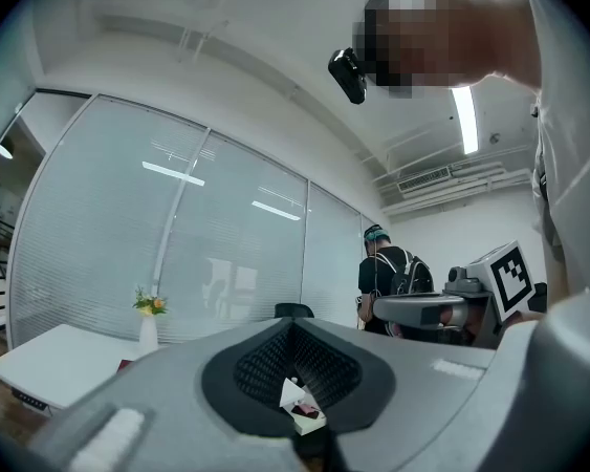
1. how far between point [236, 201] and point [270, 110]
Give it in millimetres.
~1260 millimetres
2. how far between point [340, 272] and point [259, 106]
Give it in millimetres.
~2030 millimetres
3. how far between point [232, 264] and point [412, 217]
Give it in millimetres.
~3279 millimetres
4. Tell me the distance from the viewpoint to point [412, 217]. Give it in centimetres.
~272.4 centimetres
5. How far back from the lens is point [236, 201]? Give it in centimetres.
~110.6 centimetres
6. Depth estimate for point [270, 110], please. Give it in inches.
~60.1 inches
